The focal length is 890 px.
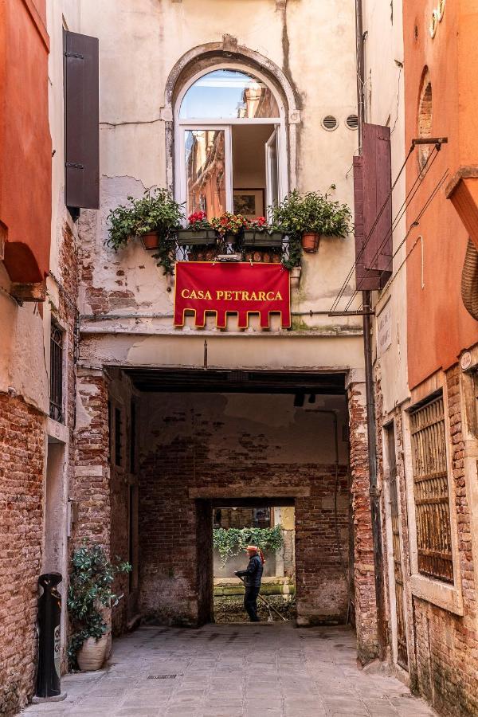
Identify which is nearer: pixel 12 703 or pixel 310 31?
pixel 12 703

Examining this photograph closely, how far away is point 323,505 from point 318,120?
6.51 metres

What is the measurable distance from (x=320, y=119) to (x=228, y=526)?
674 inches

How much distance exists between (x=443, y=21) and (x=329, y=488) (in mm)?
9766

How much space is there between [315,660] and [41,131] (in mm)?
6756

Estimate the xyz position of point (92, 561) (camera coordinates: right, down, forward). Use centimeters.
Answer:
(-160, 220, 969)

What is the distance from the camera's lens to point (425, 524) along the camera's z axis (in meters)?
7.88

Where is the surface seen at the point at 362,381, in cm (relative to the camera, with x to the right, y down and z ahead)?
(147, 27, 1061)

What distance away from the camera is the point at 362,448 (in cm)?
1055

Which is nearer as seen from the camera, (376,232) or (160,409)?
(376,232)

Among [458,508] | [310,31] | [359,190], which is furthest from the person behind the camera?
[310,31]

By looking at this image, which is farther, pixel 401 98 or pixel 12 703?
pixel 401 98

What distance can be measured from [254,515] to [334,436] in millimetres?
12292

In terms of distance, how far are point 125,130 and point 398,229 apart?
3.85m

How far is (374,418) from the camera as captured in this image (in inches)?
408

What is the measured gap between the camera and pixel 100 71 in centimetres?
1077

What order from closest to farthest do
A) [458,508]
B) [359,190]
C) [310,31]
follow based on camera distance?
[458,508] → [359,190] → [310,31]

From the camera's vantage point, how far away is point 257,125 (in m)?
11.3

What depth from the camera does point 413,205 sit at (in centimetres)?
796

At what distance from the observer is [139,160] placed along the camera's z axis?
1070cm

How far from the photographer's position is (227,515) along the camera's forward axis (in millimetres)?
26328

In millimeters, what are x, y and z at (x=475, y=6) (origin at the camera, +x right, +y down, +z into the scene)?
(1412, -2103, 5336)

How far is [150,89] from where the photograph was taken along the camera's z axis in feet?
35.6
